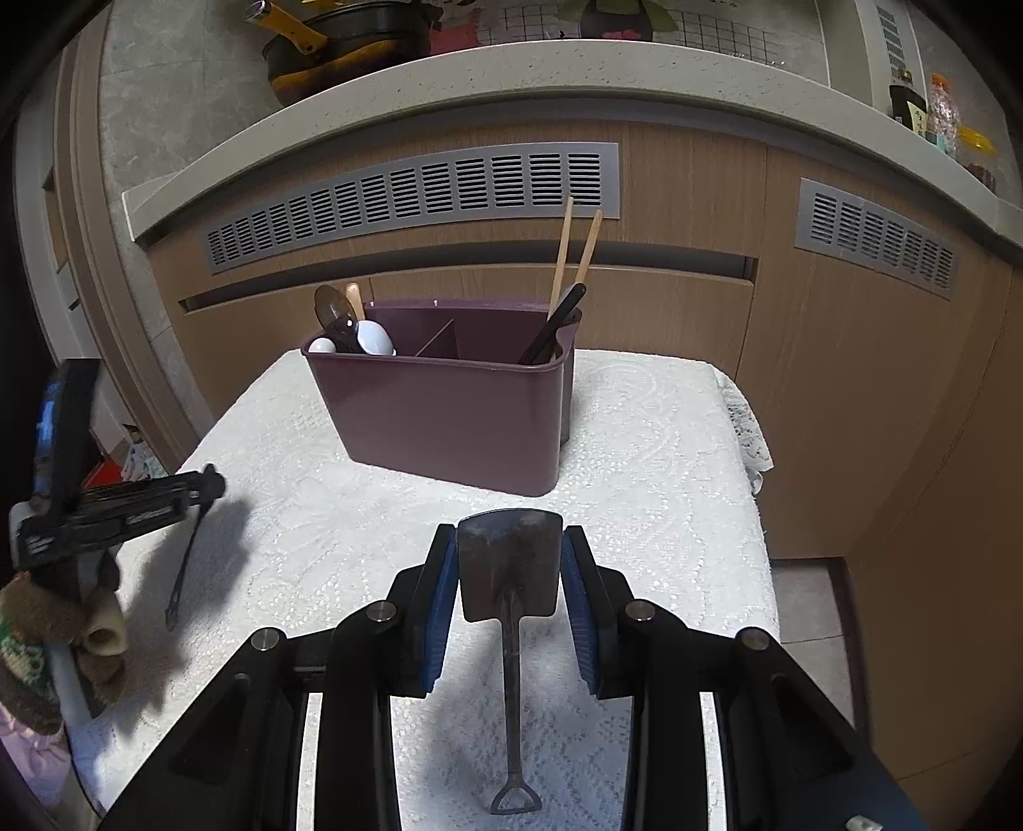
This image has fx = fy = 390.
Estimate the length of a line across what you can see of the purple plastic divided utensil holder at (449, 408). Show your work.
Real span ≈ 13.1 cm
Opposite edges: (426, 476), (444, 300)
Span in the image = sqrt((444 - 426)^2 + (476 - 300)^2) = 177 px
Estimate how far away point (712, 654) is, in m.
0.063
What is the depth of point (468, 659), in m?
0.185
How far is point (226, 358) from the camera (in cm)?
55.9
